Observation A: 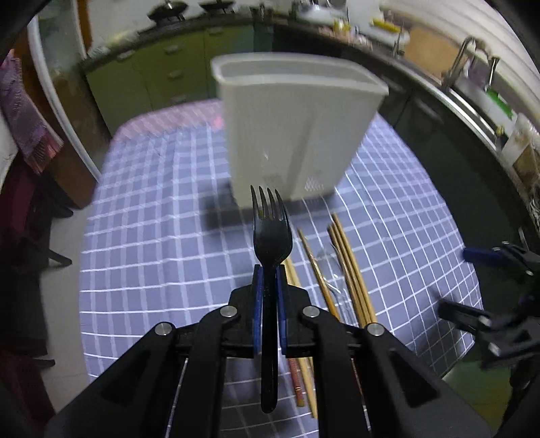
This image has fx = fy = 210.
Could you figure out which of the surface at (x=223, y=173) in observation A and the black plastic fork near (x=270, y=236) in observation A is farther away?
The surface at (x=223, y=173) in observation A
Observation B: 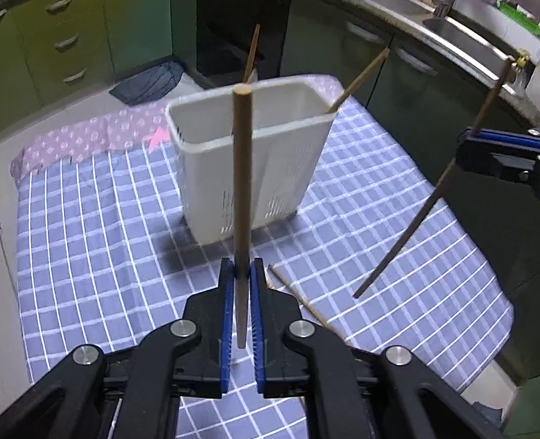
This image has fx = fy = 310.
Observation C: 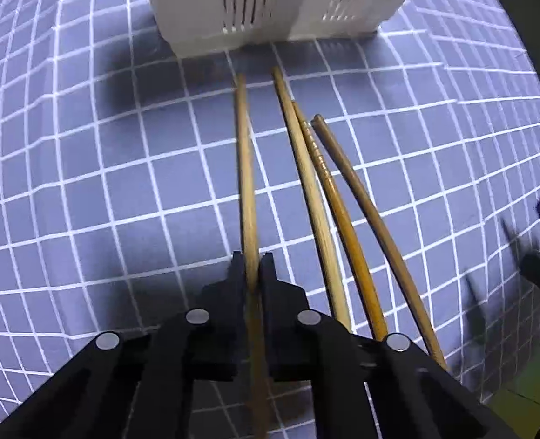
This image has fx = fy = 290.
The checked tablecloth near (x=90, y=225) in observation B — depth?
0.334 meters
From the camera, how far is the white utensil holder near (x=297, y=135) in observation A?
0.170 meters
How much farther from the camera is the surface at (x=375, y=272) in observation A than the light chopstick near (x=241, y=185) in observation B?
0.133 meters
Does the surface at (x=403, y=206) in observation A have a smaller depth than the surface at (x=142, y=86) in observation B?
Yes
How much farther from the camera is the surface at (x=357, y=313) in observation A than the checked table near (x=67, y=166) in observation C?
0.087 meters
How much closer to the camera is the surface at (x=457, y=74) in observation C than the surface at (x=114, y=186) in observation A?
0.118 meters
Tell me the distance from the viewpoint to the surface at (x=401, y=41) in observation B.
0.705 meters
